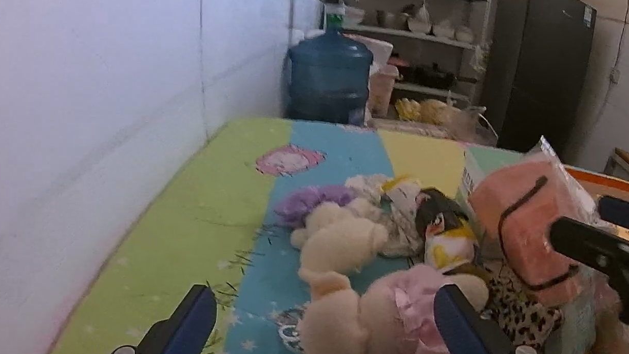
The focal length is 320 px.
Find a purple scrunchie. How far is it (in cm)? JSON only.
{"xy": [293, 208], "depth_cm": 23.8}
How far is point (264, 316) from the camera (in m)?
0.188
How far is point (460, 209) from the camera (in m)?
0.228
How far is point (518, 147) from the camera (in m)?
1.755
